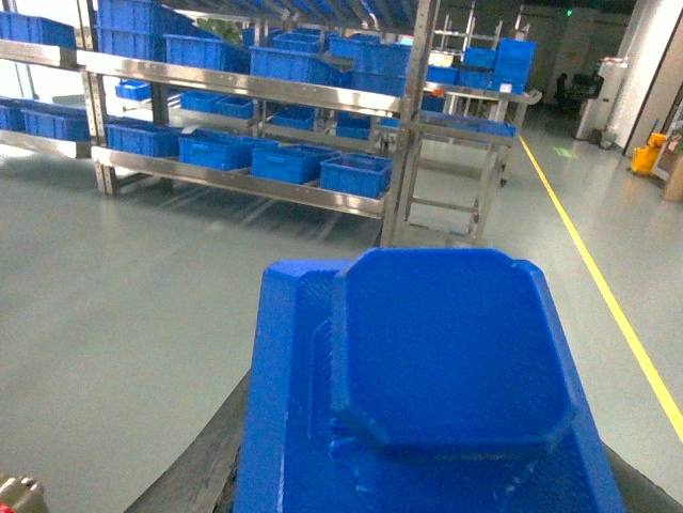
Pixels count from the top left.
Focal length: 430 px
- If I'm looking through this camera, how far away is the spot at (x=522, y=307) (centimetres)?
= 6.3
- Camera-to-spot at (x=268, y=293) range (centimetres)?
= 6.8
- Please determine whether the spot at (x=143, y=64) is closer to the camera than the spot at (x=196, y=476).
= no
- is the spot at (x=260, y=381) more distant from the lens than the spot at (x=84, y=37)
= no
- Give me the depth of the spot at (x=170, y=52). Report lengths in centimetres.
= 230.5
